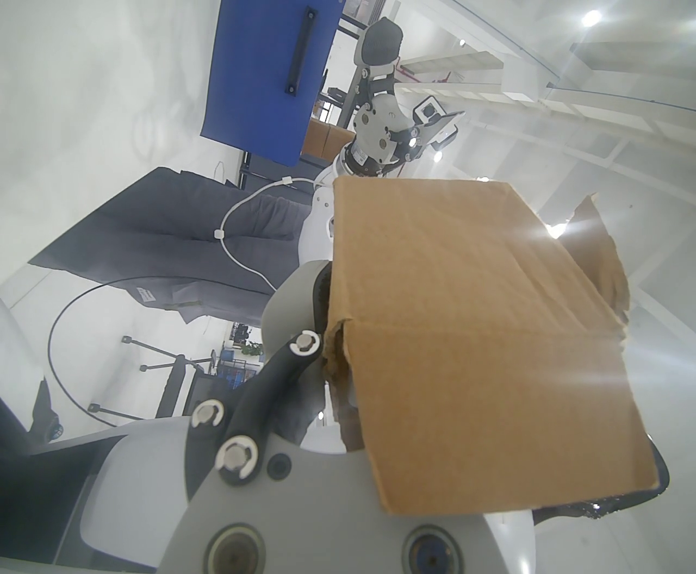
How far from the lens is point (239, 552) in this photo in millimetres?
45

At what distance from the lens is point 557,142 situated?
4855 mm

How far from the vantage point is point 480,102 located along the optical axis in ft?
19.97

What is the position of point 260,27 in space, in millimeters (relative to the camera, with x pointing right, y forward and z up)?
(-132, 411, 438)

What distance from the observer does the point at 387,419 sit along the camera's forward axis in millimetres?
60

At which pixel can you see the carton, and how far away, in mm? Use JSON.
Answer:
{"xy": [479, 347], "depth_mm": 70}

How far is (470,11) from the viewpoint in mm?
4240

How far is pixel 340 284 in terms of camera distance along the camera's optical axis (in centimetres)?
8.1

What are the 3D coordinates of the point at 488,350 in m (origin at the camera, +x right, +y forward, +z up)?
(0.041, 0.069, -0.017)

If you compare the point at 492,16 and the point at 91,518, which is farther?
the point at 492,16

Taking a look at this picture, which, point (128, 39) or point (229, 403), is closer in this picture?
point (229, 403)

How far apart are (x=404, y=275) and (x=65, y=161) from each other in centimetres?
25.8

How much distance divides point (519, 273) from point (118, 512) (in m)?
0.48

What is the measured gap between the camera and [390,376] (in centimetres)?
6.5

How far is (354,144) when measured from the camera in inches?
13.90

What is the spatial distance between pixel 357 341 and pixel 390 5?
25.164 ft

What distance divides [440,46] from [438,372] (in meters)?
8.15

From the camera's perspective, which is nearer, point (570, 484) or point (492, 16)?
point (570, 484)
